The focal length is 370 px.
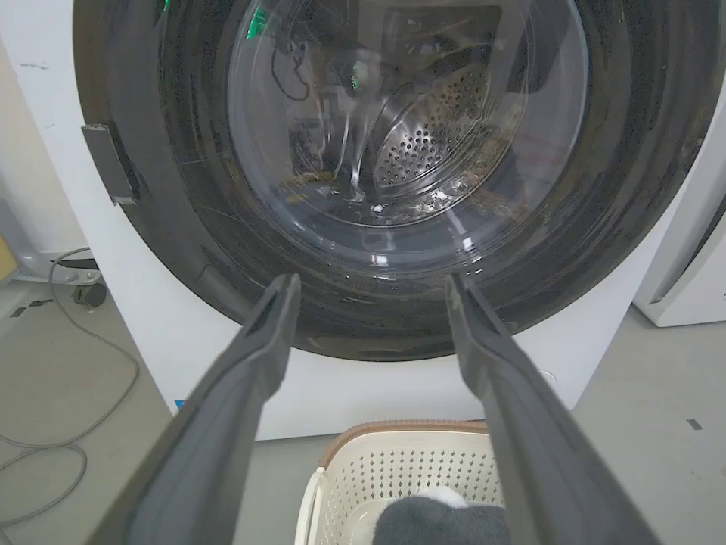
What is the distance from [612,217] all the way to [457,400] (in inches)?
12.89

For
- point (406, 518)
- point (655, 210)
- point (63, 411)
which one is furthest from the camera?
point (63, 411)

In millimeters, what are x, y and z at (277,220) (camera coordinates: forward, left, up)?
(364, 86, 51)

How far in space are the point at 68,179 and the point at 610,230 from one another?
0.49m

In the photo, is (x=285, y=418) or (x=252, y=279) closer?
(x=252, y=279)

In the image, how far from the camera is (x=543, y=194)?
1.165 ft

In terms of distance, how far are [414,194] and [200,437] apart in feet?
1.19

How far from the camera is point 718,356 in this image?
2.265ft

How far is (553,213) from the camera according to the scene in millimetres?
344

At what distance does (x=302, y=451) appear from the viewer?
56.9 centimetres

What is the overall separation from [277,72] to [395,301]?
23.8 cm

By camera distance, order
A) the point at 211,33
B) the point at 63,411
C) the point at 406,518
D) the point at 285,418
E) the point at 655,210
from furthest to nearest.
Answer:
the point at 63,411, the point at 285,418, the point at 406,518, the point at 655,210, the point at 211,33

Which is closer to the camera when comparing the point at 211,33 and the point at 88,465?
the point at 211,33

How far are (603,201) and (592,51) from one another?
129 millimetres

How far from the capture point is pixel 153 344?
43.0 cm

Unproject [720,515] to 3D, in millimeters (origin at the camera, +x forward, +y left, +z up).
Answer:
(467, -496, -340)

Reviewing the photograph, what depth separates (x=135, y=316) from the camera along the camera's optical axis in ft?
1.33

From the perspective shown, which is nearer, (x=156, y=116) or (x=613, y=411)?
(x=156, y=116)

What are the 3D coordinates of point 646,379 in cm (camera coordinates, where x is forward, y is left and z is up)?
(65.8, -52.9, -20.1)

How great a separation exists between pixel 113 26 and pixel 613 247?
0.44 m

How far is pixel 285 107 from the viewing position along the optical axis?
0.32m

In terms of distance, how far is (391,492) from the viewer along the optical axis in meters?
0.49

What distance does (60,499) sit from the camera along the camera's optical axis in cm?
52.4
